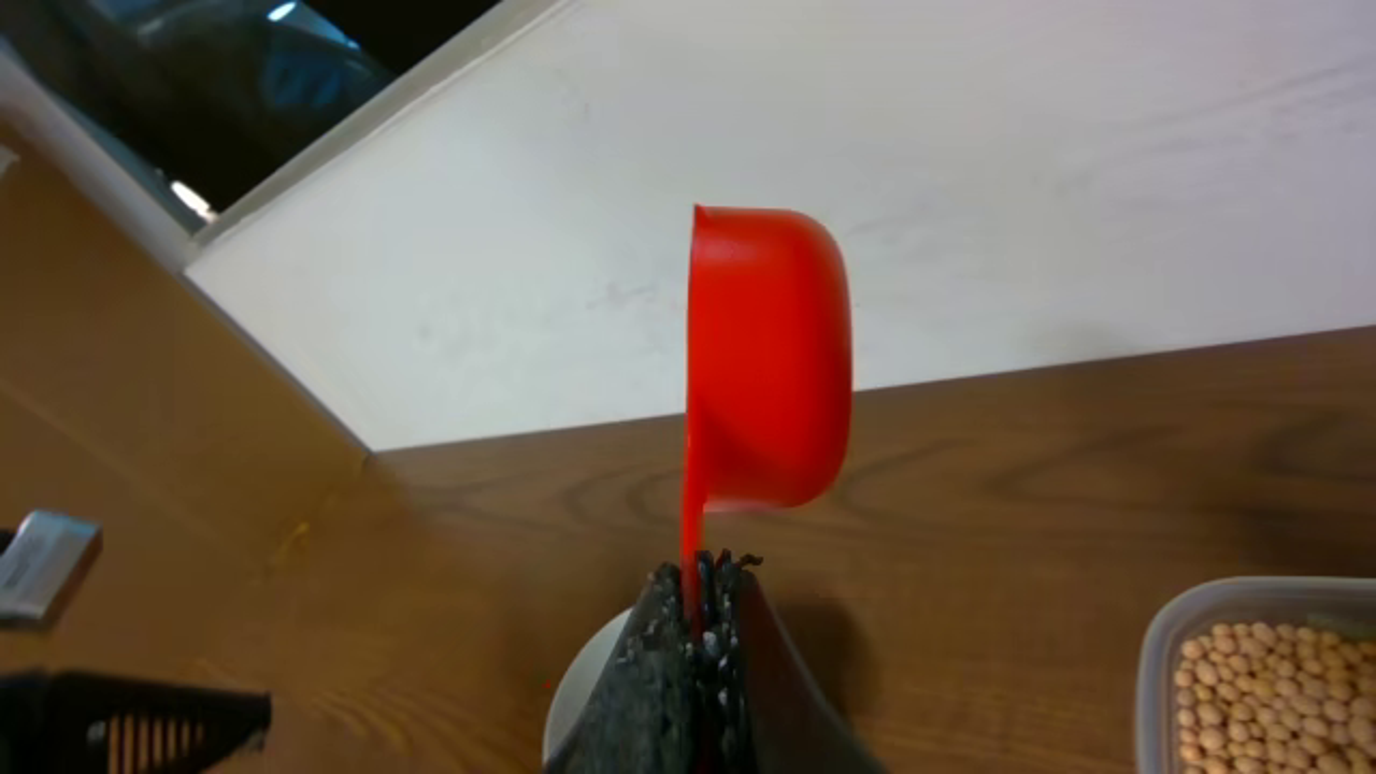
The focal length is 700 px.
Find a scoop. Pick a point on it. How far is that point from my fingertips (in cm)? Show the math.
Where the fingertips would meet: pixel (679, 639), depth: about 9.5 cm
Scoop: pixel (766, 420), depth: about 10.0 cm
Forward = object depth - fingertip depth = 10.0 - 9.5 = 0.5 cm
Right of the fingertips: about 1.2 cm
Down from the fingertips: about -3.0 cm
Distance = sqrt(forward^2 + right^2 + down^2) = sqrt(0.5^2 + 1.2^2 + (-3.0)^2) = 3.3 cm
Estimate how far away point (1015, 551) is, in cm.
40.2
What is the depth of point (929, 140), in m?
0.42
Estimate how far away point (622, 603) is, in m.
0.54
